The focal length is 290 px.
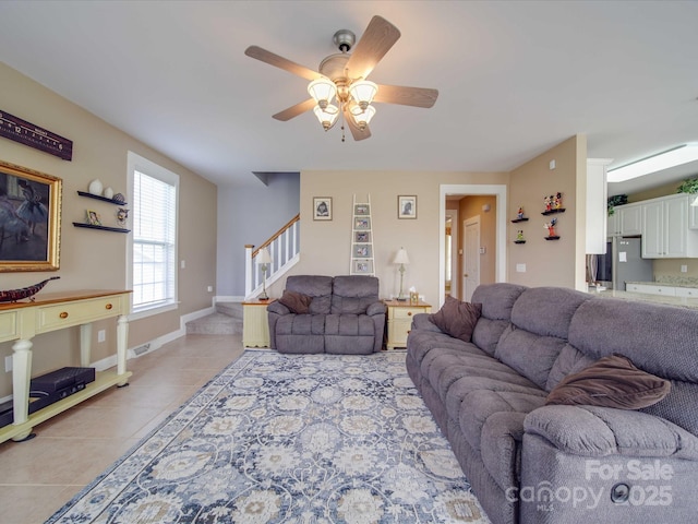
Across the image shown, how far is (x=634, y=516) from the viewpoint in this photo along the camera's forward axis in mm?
1050

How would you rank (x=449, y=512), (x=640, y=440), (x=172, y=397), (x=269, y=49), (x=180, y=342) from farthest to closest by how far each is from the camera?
1. (x=180, y=342)
2. (x=172, y=397)
3. (x=269, y=49)
4. (x=449, y=512)
5. (x=640, y=440)

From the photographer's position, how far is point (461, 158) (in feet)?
13.9

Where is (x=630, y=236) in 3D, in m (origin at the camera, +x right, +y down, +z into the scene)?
(5.12, -0.47, 5.31)

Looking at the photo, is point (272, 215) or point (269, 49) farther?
point (272, 215)

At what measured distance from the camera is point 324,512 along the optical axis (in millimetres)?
1389

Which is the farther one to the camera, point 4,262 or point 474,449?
point 4,262

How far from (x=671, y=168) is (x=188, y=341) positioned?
7.53 m

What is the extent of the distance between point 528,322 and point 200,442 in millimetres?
2420

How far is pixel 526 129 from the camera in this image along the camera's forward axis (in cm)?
326

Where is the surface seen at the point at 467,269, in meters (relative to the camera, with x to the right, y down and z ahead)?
(2.65, 0.16, 6.55)

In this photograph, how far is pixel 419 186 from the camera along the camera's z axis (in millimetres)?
4879

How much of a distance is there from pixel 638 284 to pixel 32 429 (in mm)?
7667

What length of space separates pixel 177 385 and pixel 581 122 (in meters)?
4.89

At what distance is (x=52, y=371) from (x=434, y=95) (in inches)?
148

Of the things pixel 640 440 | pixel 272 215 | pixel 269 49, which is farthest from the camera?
pixel 272 215

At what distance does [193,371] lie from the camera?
3.17 m

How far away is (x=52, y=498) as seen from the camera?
4.83ft

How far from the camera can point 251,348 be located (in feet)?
13.1

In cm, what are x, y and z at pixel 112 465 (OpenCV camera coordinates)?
(-137, 118, 170)

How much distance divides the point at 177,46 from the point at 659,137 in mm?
4986

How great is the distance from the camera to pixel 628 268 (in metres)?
5.18

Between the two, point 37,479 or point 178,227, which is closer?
point 37,479
